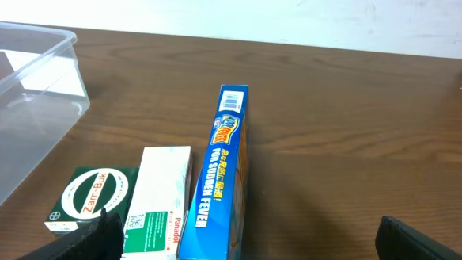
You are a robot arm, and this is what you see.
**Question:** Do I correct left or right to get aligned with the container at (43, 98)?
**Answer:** Left.

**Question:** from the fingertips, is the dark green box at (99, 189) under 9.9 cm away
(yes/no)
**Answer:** No.

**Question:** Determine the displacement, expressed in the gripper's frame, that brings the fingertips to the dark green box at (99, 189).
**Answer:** Left by 14 cm; down by 7 cm; forward by 13 cm.

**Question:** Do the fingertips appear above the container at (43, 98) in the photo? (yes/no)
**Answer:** No.

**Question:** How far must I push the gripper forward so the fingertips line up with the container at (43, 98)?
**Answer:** 20 cm.

